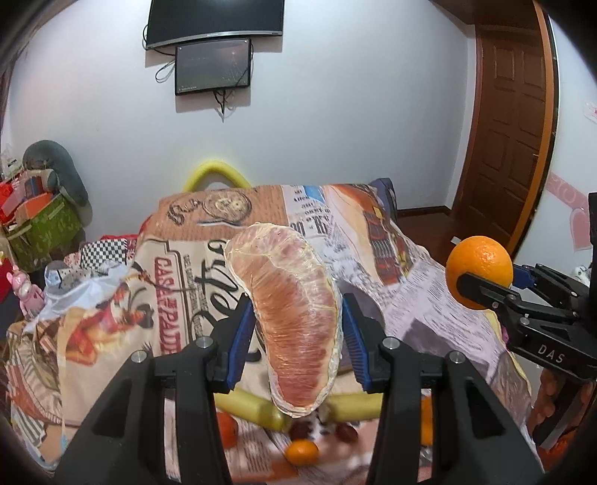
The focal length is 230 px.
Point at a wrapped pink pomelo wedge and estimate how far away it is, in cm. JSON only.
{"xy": [294, 320], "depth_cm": 10.9}
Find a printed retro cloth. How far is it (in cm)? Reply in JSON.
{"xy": [179, 268], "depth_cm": 39.8}
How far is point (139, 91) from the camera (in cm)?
80.0
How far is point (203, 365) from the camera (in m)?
0.06
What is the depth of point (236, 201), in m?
0.58
